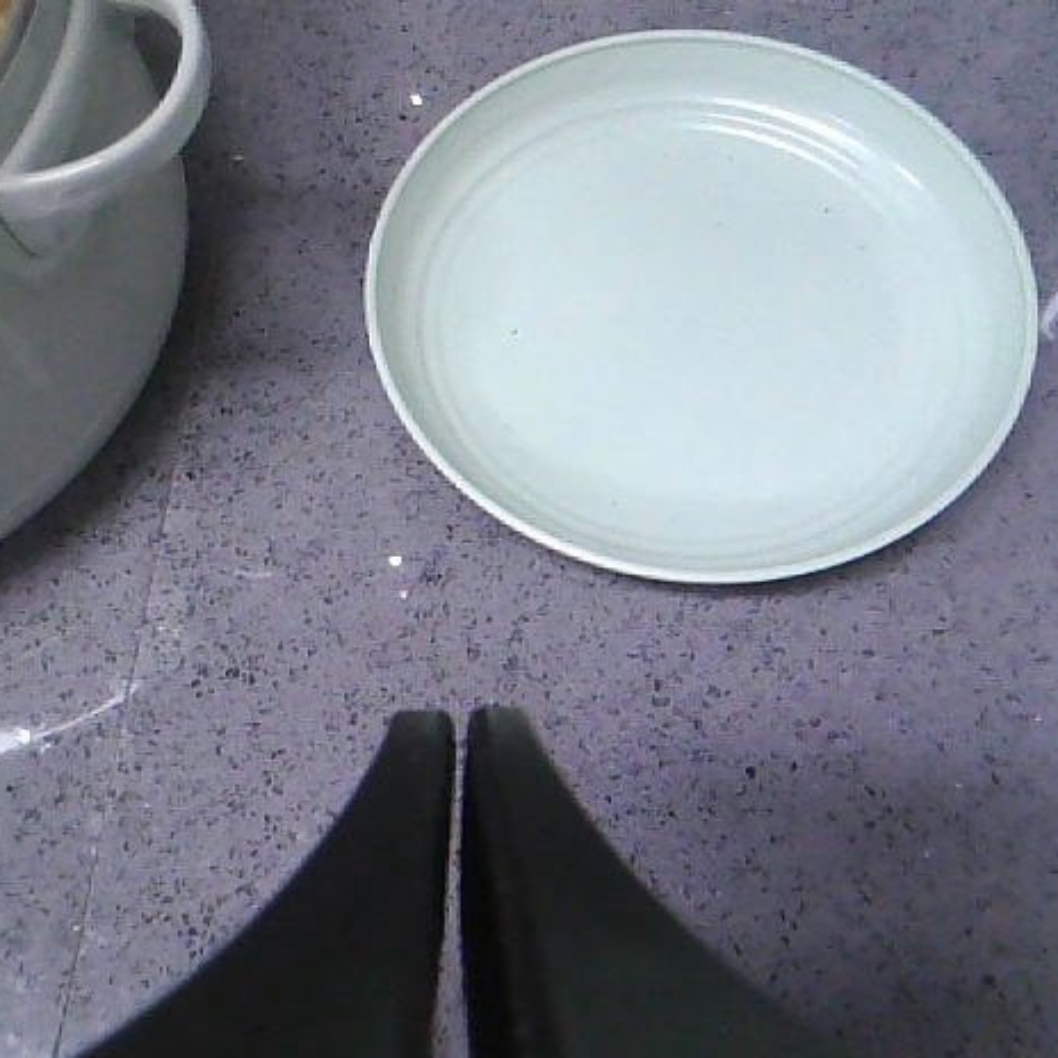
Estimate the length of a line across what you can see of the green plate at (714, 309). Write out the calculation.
True span ≈ 19.2 cm
Endpoints: (373, 241), (1032, 373)
Span in the image = √((1032 − 373)² + (373 − 241)²) = 672 px
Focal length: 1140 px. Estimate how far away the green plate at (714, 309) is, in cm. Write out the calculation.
Distance from the camera = focal length × true span / span in the image = 1140 × 19.2 / 672 = 32.6 cm
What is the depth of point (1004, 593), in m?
0.321
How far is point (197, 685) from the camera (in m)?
0.322
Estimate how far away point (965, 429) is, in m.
0.319
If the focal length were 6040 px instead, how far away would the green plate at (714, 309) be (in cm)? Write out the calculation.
Distance from the camera = focal length × true span / span in the image = 6040 × 19.2 / 672 = 172.6 cm
